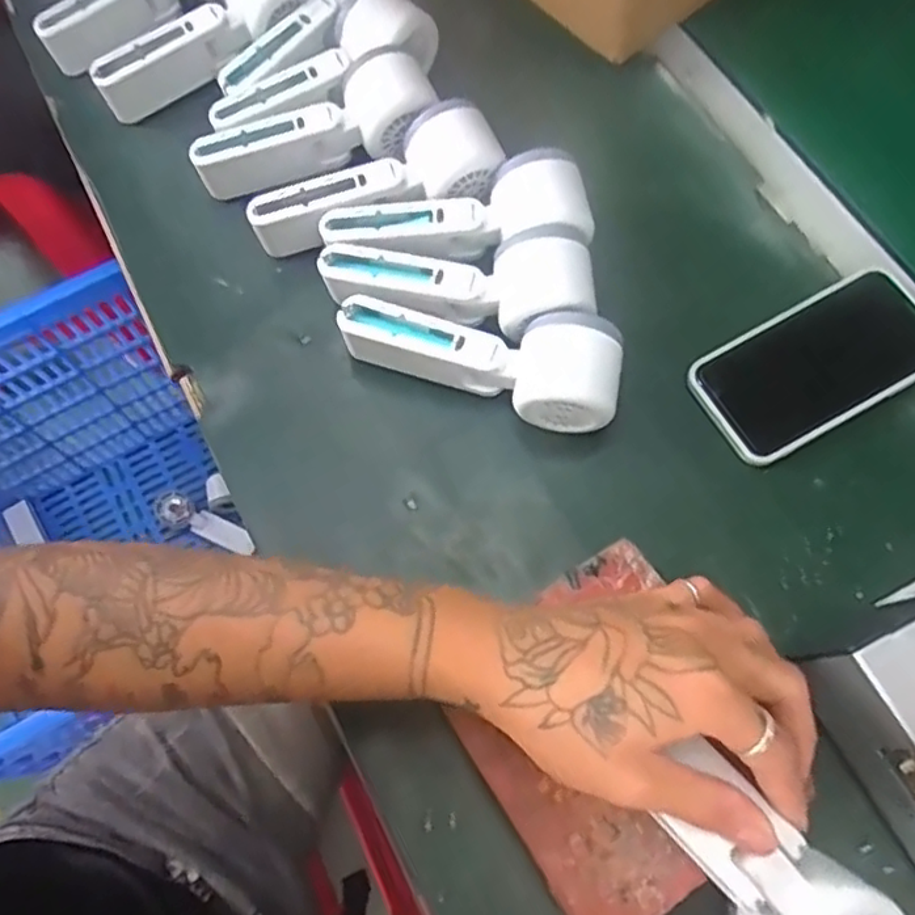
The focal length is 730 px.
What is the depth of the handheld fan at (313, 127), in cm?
48.7
